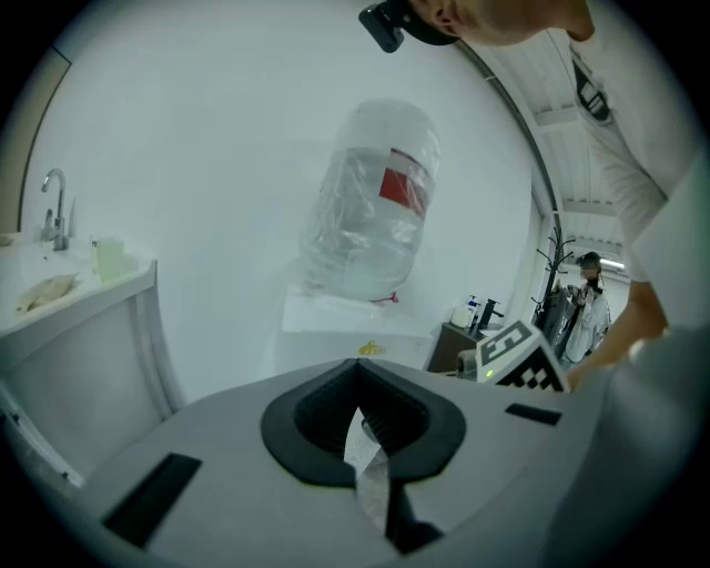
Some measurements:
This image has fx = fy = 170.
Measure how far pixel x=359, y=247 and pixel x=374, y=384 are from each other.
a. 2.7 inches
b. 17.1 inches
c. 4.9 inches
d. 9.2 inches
d

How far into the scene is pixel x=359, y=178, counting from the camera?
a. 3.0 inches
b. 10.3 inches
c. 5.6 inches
b

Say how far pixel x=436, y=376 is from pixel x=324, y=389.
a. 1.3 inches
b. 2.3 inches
b

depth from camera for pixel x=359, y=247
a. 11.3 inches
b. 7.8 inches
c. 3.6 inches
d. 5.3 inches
a

